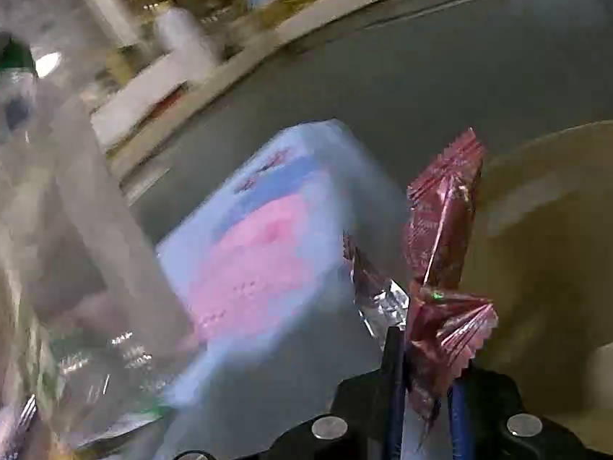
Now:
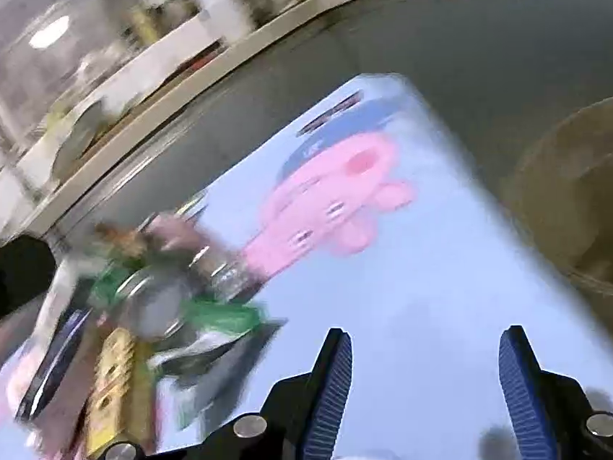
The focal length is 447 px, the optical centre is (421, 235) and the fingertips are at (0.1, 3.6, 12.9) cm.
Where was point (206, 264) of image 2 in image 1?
[128, 347]
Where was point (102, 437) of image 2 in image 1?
out of view
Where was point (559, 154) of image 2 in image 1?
[480, 208]
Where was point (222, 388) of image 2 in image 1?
out of view
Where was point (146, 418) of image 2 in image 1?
out of view
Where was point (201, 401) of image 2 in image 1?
out of view
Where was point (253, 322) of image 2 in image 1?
[162, 406]
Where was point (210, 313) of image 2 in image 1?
[129, 397]
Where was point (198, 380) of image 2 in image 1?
[124, 457]
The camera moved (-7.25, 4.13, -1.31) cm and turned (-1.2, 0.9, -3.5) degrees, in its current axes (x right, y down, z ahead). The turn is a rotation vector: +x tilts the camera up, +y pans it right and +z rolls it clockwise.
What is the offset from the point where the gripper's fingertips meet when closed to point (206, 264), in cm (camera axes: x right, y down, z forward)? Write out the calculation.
In image 1: (128, 347)
Lens distortion: too large to triangulate
Depth ≈ 27.5 cm
Right of the camera ≈ -14.5 cm
Down from the camera ≈ 1.9 cm
Offset = (right, down, depth) - fingertips = (-14.5, 1.9, 27.5) - (0.1, 3.6, 12.9) = (-14.6, -1.7, 14.6) cm
Is that point where the fingertips would close? no
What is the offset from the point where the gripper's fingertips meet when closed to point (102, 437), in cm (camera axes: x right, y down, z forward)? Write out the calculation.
In image 1: out of view, so can't triangulate
Depth ≈ 20.7 cm
Right of the camera ≈ -20.2 cm
Down from the camera ≈ 12.7 cm
Offset = (right, down, depth) - fingertips = (-20.2, 12.7, 20.7) - (0.1, 3.6, 12.9) = (-20.3, 9.1, 7.8) cm
Is that point where the fingertips would close? no
